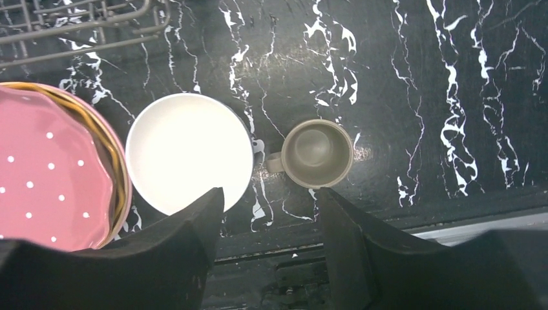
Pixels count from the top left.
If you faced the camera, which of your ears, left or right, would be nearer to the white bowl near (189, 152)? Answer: right
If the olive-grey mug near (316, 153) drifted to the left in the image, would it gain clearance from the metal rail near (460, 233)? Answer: yes
